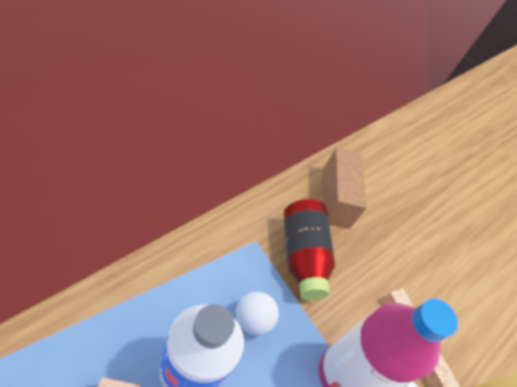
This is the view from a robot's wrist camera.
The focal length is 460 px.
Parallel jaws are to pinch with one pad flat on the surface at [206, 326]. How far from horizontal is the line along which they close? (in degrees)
About 90 degrees
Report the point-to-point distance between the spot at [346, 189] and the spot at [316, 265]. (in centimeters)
About 11.6 centimeters
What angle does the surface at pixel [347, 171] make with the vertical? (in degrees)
About 90 degrees
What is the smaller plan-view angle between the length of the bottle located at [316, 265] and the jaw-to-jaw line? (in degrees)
About 88 degrees
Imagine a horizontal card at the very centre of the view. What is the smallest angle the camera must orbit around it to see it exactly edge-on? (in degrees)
About 50 degrees
